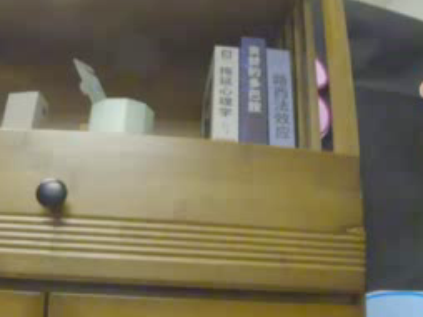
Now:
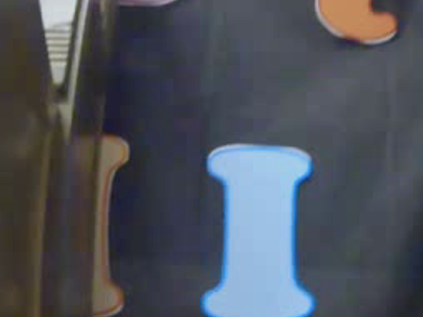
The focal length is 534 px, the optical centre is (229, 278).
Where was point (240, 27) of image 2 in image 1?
[371, 170]
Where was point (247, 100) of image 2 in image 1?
[388, 243]
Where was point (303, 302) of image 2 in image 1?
out of view
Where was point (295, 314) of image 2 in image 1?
out of view
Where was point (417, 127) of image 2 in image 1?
out of view
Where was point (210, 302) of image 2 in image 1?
out of view
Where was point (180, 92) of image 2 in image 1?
hidden
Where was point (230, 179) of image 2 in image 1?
out of view
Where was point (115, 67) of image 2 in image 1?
hidden
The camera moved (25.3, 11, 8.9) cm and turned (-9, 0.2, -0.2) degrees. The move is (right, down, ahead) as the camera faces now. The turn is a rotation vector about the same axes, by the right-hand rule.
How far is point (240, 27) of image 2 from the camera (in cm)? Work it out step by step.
Match in image 1: (371, 170)
Lens distortion: too large to triangulate
Depth by eye ≈ 82.2 cm
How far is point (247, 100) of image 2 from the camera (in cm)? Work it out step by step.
Match in image 1: (388, 243)
Lens distortion: too large to triangulate
Depth by eye ≈ 81.8 cm
